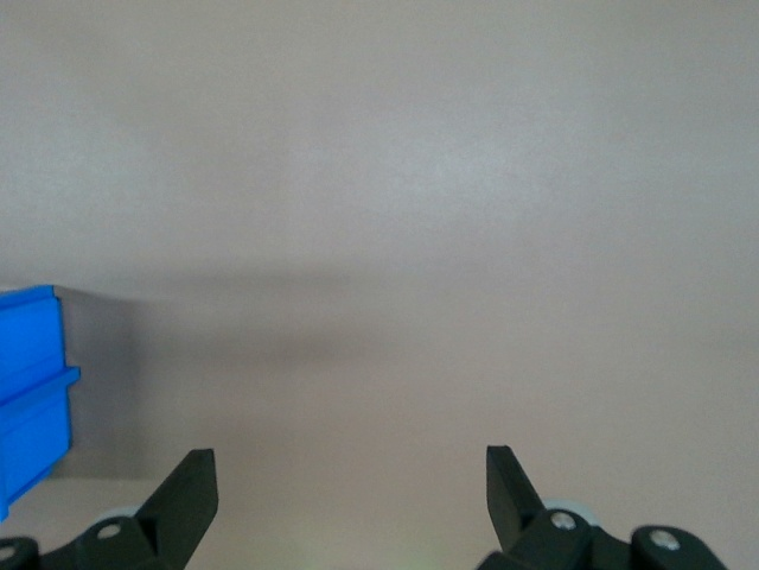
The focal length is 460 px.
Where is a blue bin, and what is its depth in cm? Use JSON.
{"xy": [36, 374], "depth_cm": 57.5}
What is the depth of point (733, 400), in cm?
66.1
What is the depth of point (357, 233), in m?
0.62
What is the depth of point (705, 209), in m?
0.62
